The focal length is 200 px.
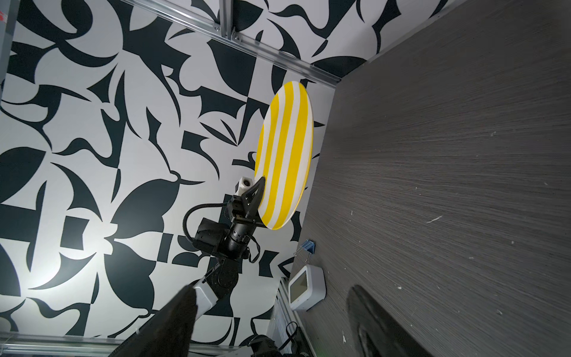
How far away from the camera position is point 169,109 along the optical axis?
2.136 ft

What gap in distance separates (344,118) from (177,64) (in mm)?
556

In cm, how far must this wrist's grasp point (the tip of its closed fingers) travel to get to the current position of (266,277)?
75.2

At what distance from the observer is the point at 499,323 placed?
0.21 metres

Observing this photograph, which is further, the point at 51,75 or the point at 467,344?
the point at 51,75

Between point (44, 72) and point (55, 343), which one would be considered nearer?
point (44, 72)

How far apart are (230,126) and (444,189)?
60.6 centimetres

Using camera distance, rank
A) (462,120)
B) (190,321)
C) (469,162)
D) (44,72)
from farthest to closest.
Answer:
(44,72), (462,120), (469,162), (190,321)

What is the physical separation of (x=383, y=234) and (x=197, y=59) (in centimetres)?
71.0

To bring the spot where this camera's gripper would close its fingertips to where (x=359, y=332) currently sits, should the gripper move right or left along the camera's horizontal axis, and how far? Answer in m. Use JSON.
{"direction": "right", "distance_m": 0.029}

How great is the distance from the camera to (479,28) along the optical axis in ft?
0.98

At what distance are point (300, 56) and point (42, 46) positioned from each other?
29.56 inches

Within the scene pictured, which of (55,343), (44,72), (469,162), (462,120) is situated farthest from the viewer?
(55,343)

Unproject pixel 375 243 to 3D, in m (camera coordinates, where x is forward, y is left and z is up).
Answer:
(0.395, -0.200, -0.117)

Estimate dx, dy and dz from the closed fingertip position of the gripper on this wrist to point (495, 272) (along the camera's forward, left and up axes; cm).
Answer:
(13.1, -24.4, -4.6)

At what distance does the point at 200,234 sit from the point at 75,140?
50.4 cm

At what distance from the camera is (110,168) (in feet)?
2.06

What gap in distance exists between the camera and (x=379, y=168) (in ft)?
1.41

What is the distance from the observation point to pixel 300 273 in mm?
570

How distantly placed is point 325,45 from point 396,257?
564 mm

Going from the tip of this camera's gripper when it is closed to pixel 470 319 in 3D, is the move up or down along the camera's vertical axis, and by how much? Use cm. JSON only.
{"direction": "down", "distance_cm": 10.3}

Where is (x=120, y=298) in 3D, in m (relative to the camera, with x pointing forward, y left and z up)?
(0.676, 0.521, -0.372)

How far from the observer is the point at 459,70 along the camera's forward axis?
1.024 ft

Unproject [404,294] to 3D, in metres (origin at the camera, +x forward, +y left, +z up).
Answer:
(0.319, -0.207, -0.169)

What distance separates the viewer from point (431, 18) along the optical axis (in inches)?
15.73

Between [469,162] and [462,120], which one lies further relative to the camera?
[462,120]

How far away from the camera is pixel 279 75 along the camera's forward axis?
0.72 meters
